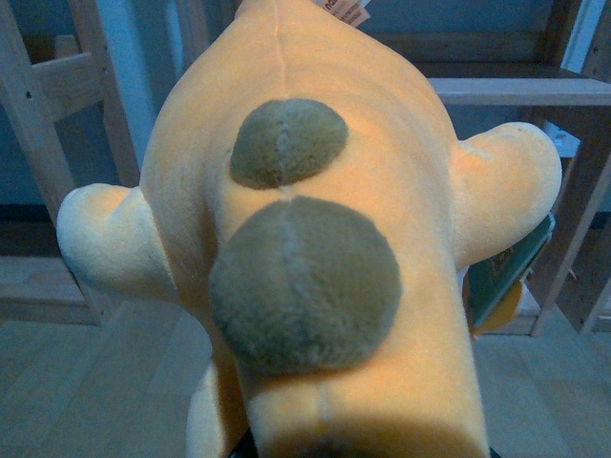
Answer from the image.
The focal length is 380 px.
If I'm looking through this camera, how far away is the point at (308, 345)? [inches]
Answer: ~2.0 in
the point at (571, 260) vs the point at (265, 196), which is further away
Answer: the point at (571, 260)
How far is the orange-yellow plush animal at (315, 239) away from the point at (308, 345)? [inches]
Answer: ~0.6 in
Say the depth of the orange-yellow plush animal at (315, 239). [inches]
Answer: ~2.1 in
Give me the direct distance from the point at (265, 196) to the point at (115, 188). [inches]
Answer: ~3.8 in
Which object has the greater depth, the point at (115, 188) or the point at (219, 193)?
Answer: the point at (115, 188)
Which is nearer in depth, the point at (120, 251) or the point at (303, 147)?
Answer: the point at (303, 147)
